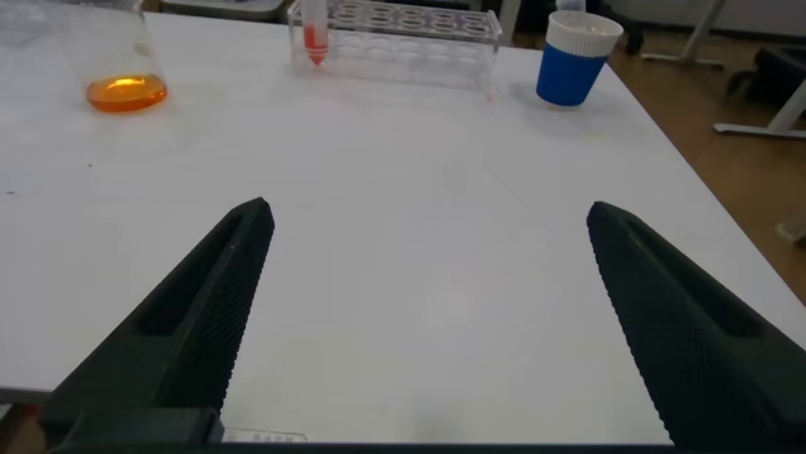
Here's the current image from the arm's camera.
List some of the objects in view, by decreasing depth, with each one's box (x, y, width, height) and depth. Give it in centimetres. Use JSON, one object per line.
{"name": "clear plastic tube rack", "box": [288, 0, 214, 91], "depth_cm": 52.1}
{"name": "test tube with red liquid", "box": [301, 0, 28, 66], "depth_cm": 45.8}
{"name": "blue paper cup", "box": [536, 10, 87, 97], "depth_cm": 42.5}
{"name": "glass flask with orange liquid", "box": [43, 0, 124, 112], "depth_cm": 37.2}

